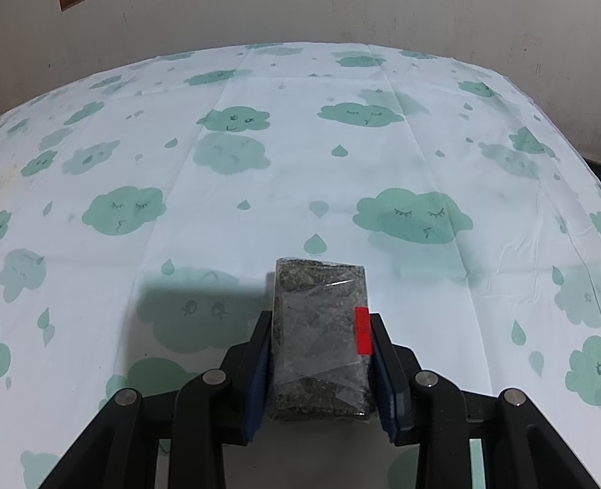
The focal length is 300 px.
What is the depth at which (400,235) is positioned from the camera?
15.9 centimetres

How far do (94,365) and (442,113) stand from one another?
13.01 inches

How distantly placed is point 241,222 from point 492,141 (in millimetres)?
231

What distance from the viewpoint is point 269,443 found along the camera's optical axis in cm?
9.9

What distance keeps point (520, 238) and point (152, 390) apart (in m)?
0.222

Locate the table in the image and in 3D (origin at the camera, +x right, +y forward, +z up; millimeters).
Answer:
[503, 229], at (129, 160, 9)

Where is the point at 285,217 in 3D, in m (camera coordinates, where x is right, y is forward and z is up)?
(-0.008, 0.168, 0.015)

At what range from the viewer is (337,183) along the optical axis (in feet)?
0.608

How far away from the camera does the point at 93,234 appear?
0.165 metres

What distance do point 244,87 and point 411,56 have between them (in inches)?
10.25

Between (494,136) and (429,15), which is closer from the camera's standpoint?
(494,136)

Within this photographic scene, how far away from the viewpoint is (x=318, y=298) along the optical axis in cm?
10.7

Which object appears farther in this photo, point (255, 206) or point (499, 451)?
point (255, 206)

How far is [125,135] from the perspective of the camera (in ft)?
0.775

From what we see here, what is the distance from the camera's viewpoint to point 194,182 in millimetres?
189

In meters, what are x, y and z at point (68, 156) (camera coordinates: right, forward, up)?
(-0.236, 0.228, 0.087)

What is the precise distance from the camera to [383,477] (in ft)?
0.289

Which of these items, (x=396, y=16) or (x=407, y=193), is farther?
(x=396, y=16)
